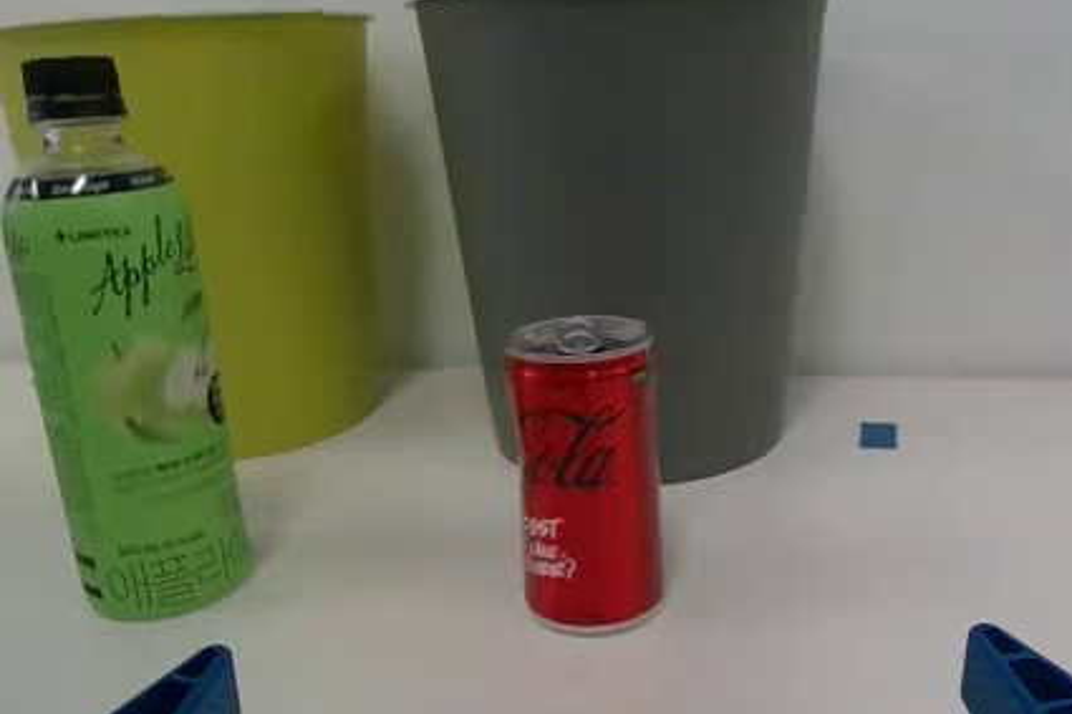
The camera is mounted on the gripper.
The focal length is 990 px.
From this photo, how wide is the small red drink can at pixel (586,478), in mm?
approximately 48mm

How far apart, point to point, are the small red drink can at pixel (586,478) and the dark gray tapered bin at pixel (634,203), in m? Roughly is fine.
approximately 0.15m

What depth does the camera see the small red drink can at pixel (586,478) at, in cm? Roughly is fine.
approximately 33cm

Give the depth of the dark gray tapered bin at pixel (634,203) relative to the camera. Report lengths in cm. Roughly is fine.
approximately 43cm

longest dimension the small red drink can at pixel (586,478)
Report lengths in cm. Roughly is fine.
approximately 11cm

